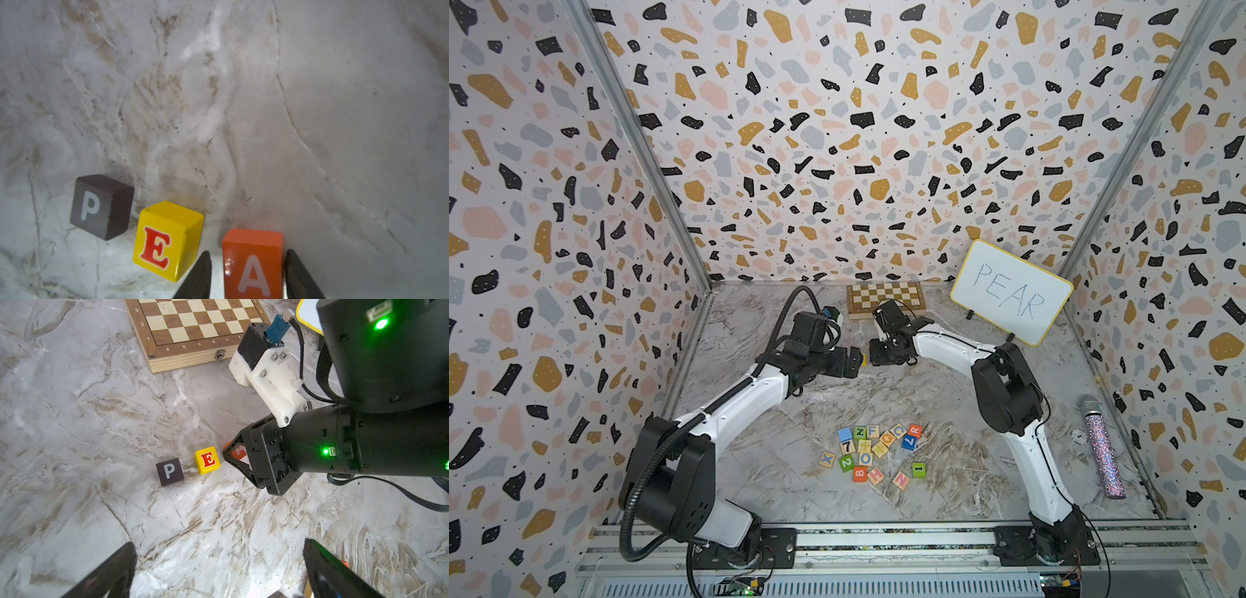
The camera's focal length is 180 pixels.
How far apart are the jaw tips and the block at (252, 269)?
0.9 cm
